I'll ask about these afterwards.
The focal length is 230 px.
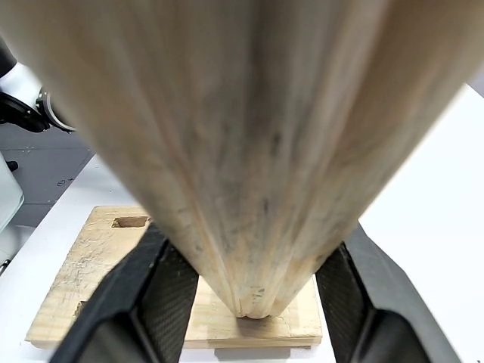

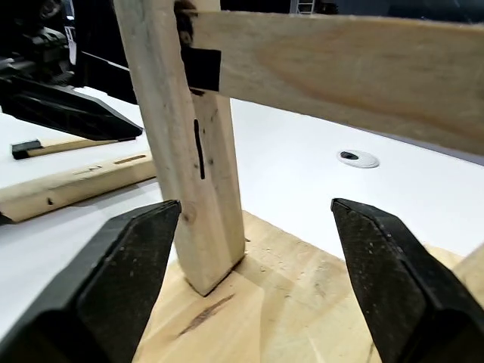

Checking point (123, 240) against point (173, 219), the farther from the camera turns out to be point (173, 219).
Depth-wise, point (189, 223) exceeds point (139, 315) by 5.6 cm.
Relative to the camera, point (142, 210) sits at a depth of 8.0 cm.
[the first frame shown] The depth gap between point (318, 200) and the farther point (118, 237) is 16.4 cm.
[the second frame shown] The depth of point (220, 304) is 13.7 cm.
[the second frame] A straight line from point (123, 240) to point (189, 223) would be 6.3 cm long.
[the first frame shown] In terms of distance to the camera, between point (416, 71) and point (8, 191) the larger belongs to point (8, 191).
